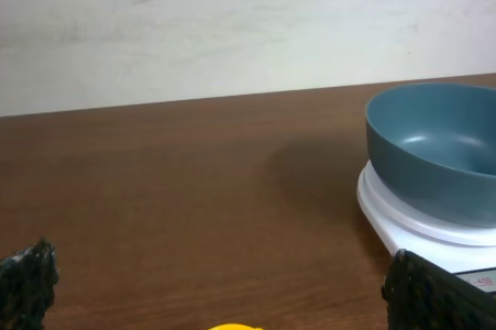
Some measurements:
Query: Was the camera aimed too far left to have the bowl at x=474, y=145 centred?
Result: Yes.
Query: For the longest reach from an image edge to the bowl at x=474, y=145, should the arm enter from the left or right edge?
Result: Left.
